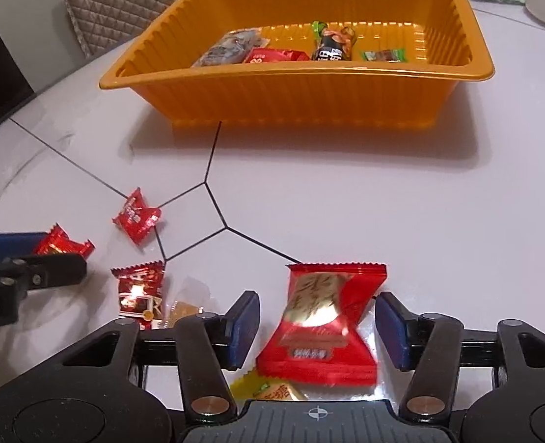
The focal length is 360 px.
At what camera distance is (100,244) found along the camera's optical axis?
24.9 centimetres

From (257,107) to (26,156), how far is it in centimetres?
29.2

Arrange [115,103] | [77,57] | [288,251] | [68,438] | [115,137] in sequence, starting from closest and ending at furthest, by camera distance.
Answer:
[68,438], [288,251], [115,137], [115,103], [77,57]

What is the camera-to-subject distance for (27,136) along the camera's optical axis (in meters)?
0.381

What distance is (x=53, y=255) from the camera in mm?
171

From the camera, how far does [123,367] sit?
0.070m

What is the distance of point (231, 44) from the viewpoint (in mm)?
314

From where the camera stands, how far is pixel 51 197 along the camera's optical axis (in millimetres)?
298

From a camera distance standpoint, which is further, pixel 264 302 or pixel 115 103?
pixel 115 103

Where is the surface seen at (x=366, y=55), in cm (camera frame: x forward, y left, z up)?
(27.4, -7.5, 13.7)

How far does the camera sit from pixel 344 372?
0.416 ft

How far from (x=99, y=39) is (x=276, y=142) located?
0.945m

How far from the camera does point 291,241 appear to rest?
0.215m

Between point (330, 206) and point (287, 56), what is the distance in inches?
5.44

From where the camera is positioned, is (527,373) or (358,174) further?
(358,174)

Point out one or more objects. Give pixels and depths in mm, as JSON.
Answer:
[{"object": "orange tray", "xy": [299, 103], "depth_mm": 244}, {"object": "red snack packet", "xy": [323, 329], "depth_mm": 134}]

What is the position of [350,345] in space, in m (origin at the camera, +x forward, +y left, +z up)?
(0.130, -0.028, -0.046)

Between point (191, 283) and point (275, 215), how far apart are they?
6.6cm
